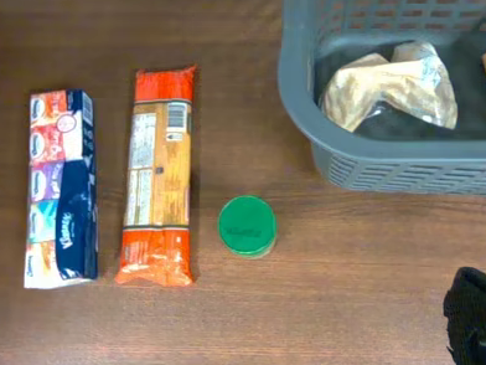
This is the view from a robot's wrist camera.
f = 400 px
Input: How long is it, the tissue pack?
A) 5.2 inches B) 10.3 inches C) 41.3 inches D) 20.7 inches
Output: B
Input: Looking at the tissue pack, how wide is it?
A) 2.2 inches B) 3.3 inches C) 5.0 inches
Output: B
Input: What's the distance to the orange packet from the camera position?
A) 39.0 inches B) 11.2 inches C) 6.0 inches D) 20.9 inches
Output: D
